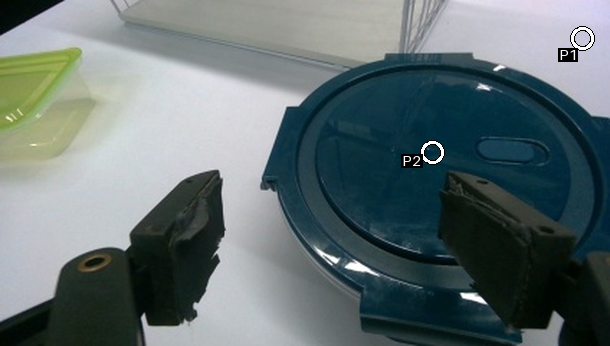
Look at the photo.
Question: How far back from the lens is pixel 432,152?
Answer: 14.8 centimetres

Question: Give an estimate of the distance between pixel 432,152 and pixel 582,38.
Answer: 24.9 centimetres

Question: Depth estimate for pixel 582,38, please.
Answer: 27.6 centimetres

